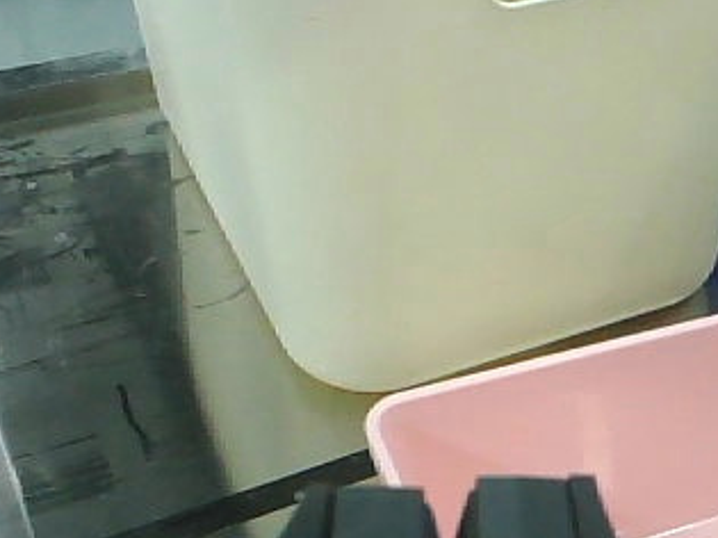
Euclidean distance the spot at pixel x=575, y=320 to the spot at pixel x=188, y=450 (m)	0.18
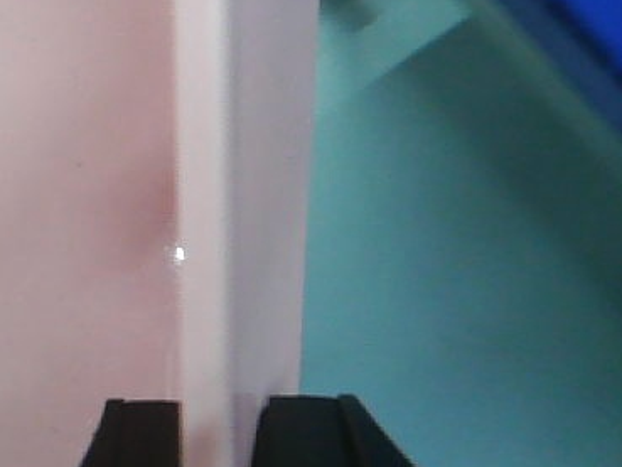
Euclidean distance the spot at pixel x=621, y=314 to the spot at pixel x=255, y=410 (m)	1.16
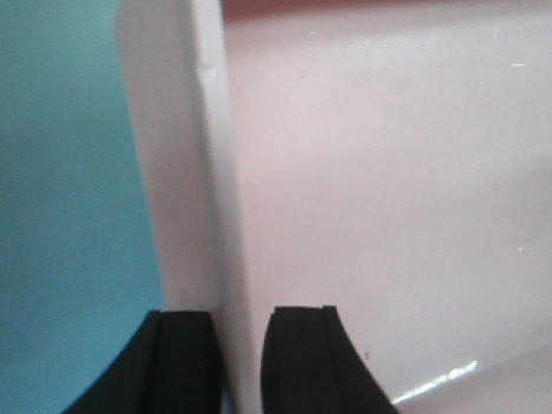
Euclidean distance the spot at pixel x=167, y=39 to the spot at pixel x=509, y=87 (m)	0.19
